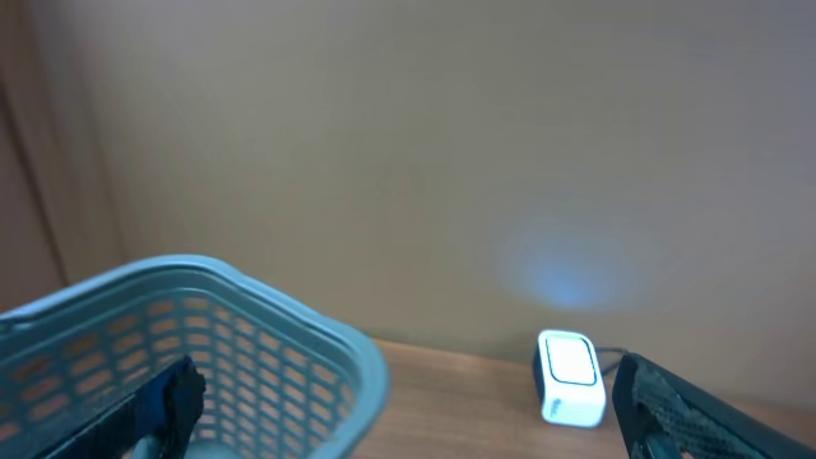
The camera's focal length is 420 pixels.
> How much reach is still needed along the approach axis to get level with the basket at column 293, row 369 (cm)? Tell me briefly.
22cm along the approach axis.
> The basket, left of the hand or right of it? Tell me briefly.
My answer: left.
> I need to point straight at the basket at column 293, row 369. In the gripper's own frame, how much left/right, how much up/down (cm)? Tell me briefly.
Move the gripper 11cm left and 22cm down.
